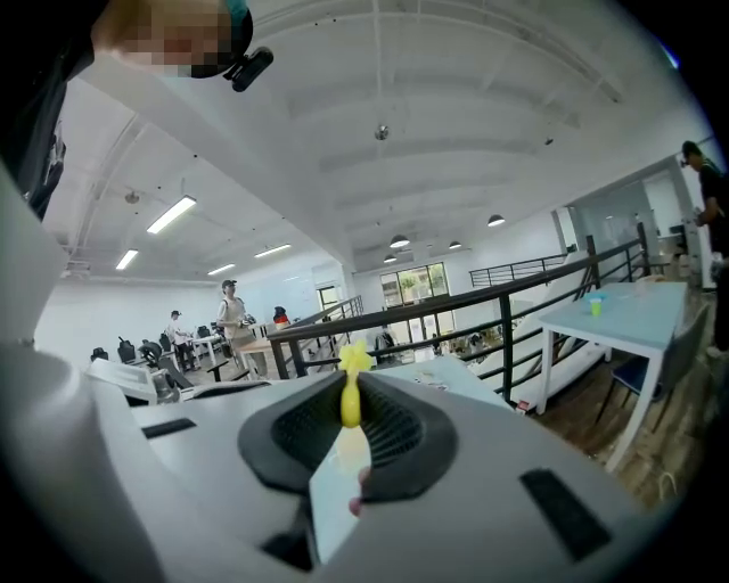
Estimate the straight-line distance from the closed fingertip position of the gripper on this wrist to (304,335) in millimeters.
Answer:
990

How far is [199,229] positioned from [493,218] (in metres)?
8.04

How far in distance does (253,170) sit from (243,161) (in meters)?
0.12

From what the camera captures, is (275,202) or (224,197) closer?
(275,202)

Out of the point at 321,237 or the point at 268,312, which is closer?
the point at 321,237

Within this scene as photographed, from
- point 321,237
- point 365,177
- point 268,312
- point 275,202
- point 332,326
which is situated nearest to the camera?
point 332,326

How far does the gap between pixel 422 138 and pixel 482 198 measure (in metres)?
3.94

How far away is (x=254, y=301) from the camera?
5667mm

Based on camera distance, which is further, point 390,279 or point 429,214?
point 390,279

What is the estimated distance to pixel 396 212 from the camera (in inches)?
206.61

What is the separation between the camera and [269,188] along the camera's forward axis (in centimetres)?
128.7

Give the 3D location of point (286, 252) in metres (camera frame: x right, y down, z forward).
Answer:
(-2.384, -1.353, 5.657)

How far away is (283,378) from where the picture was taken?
1.07 m

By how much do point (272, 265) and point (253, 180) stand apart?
16.622 ft

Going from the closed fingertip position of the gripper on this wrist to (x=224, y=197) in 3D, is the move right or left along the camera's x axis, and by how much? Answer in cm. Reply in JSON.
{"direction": "left", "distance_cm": 269.4}

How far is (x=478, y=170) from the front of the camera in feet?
11.04

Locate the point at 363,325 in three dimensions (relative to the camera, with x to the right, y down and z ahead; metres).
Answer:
(0.050, 0.197, 0.985)

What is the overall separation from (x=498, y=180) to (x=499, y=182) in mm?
191

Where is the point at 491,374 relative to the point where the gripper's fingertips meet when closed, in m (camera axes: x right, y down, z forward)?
(0.947, 0.520, 0.829)

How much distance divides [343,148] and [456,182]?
334.5 cm

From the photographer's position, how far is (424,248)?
22.219ft

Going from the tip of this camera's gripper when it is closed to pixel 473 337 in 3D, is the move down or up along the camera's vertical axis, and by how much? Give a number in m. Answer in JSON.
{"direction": "down", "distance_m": 1.726}

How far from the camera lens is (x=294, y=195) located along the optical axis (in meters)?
1.68

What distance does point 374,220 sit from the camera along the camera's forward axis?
5.56 meters

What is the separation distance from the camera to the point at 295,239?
213.14 inches

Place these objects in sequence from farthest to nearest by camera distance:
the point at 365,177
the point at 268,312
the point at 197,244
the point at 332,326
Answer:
1. the point at 268,312
2. the point at 197,244
3. the point at 365,177
4. the point at 332,326

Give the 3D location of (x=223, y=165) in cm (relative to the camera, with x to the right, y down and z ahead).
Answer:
(-89.9, -86.1, 84.4)
